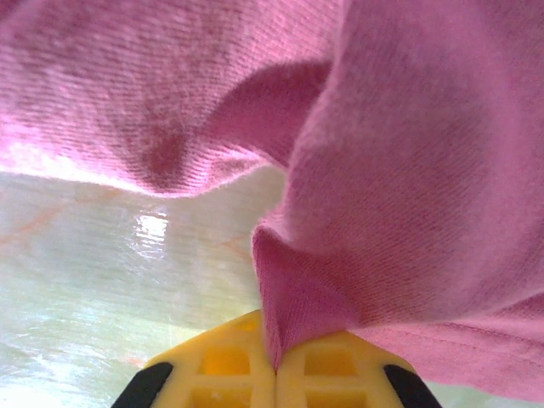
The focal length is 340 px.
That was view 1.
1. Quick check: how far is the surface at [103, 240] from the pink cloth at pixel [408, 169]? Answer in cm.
7.3cm
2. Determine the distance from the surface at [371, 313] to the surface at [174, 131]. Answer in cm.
6.4cm
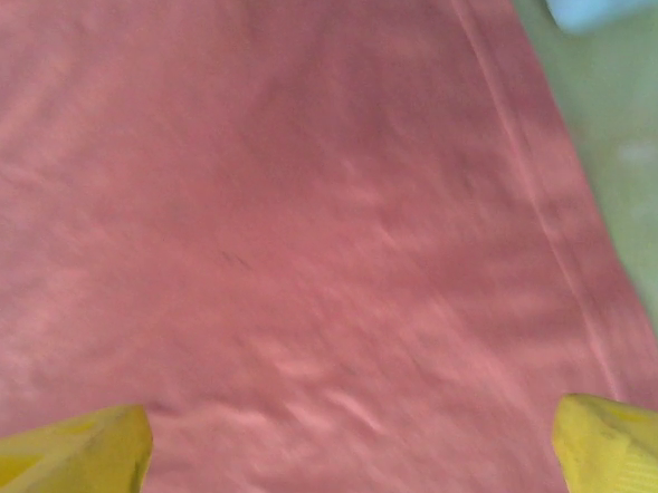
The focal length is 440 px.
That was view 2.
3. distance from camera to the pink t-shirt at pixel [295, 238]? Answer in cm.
19.3cm
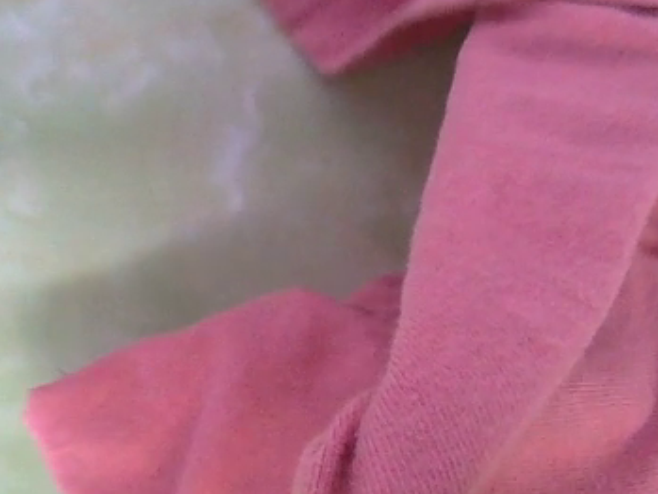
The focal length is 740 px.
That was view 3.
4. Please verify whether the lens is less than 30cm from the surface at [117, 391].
Yes
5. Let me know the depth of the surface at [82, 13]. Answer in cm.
22.4cm
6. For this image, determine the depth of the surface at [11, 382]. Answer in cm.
21.0cm
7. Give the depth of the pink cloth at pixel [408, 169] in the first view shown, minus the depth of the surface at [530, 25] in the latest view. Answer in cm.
-12.1cm
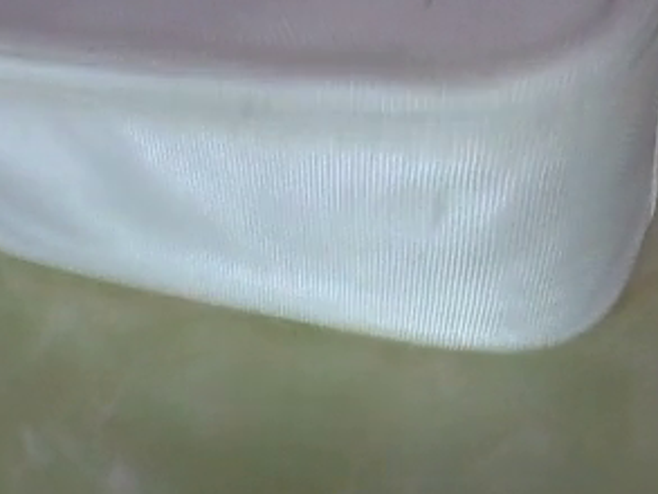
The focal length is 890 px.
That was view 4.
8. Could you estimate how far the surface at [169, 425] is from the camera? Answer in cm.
23.3cm
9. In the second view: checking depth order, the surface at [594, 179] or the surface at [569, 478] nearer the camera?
The surface at [569, 478]
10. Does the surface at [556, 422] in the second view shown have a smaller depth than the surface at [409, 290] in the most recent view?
Yes
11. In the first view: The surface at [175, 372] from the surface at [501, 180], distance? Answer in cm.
7.7cm
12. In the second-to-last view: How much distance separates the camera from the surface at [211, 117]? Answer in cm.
22.4cm
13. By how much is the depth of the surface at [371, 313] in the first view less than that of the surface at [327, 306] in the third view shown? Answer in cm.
12.6cm
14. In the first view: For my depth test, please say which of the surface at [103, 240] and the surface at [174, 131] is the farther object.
The surface at [103, 240]
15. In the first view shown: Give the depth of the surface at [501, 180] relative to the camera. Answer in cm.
7.2cm
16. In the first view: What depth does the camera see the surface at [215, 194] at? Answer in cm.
7.8cm
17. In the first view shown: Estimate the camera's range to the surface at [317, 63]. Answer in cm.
6.4cm
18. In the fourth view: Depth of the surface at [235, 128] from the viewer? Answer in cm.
18.8cm
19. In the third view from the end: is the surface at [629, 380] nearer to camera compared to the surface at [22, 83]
Yes
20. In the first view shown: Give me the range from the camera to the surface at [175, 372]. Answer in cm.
6.1cm
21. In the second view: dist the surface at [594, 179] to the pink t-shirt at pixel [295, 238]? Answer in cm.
12.0cm
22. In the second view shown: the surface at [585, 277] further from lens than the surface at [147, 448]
Yes
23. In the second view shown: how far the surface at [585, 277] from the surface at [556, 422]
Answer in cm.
8.5cm
